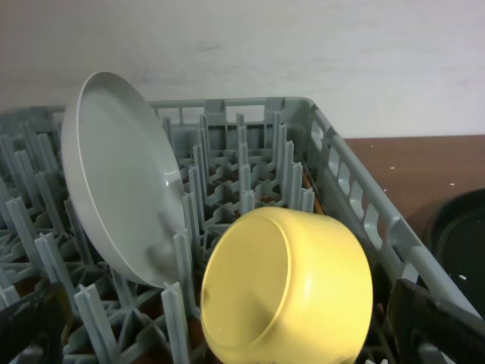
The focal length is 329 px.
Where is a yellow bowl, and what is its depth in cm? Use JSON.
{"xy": [287, 288], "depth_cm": 17.0}
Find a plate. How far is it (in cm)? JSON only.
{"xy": [115, 182], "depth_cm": 28.3}
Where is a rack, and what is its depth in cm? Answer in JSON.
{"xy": [351, 193], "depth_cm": 31.7}
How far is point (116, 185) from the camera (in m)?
0.284
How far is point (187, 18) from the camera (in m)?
0.526
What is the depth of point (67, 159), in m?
0.199
